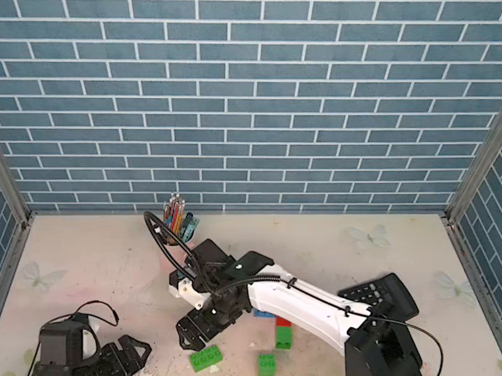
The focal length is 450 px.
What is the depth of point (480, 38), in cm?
91.1
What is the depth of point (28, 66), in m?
0.95
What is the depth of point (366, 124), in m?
1.06
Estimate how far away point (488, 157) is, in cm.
111.4
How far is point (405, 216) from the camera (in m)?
1.28
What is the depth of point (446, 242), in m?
1.18
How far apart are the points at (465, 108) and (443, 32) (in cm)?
20.3
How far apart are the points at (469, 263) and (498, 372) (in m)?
0.33
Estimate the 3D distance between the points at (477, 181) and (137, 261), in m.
0.90
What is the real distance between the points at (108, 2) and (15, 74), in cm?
26.5
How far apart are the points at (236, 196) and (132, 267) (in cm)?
34.0
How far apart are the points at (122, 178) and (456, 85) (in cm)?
80.9
